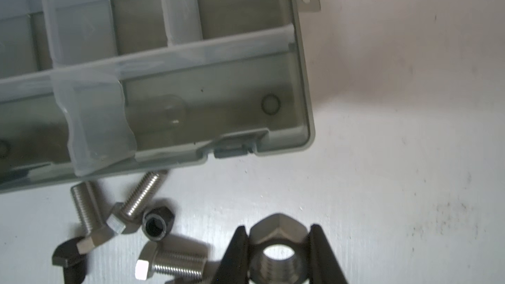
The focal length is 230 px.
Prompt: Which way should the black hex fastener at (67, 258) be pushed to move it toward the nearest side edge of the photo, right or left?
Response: Left

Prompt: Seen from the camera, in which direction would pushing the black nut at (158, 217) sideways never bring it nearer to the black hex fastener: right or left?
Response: Right

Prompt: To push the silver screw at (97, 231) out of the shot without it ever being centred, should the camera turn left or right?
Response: Right

